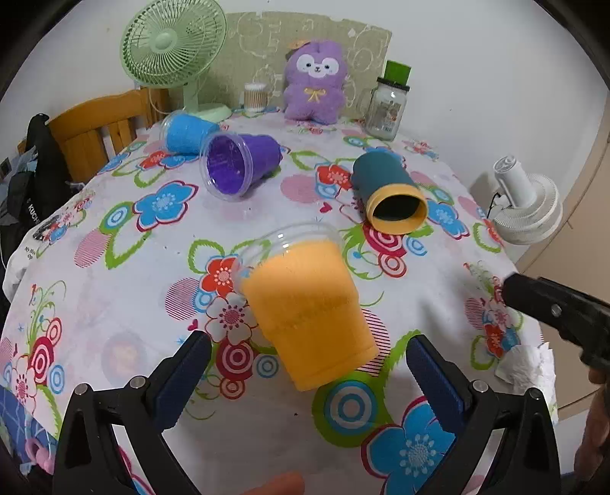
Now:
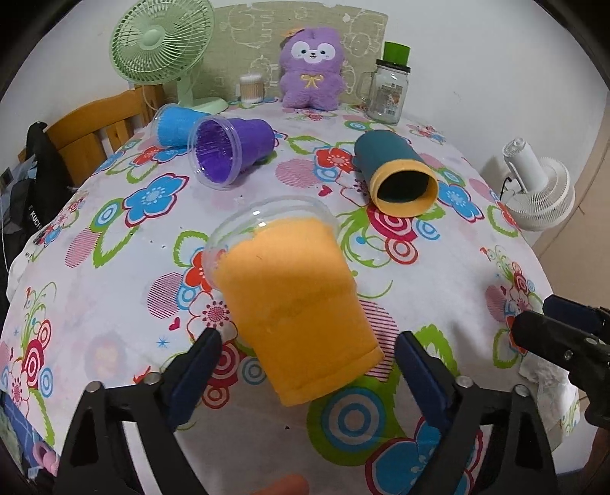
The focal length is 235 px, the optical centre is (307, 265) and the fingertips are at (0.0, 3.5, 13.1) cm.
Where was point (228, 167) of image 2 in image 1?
[237, 180]
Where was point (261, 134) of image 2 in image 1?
[269, 150]
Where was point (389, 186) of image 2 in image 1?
[384, 207]
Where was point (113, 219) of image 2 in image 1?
[124, 223]
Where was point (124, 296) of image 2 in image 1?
[141, 298]
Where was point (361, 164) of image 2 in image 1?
[359, 183]
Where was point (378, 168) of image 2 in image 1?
[375, 191]
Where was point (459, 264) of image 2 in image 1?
[443, 277]
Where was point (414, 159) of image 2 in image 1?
[408, 184]
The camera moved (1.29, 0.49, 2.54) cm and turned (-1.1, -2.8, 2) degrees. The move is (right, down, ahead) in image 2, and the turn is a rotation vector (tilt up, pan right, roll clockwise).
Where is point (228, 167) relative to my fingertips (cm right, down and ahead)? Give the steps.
Match in image 1: (237, 180)
Lens distortion: too large to triangulate
Depth: about 23.4 cm
Right of the camera: about -8.8 cm
Down from the camera: about -10.9 cm
From the fingertips = (right, down, depth) - fingertips = (-8.8, -10.9, 23.4) - (0.0, 3.5, 13.1) = (-8.8, -14.4, 10.3) cm
Would the fingertips close on that exact spot? no
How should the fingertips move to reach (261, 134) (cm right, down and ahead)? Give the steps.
Match in image 1: (269, 150)
Lens distortion: too large to triangulate
Depth: about 21.9 cm
Right of the camera: about -4.9 cm
Down from the camera: about -14.1 cm
From the fingertips = (right, down, depth) - fingertips = (-4.9, -14.1, 21.9) - (0.0, 3.5, 13.1) = (-4.9, -17.6, 8.8) cm
Would the fingertips close on that exact spot? no
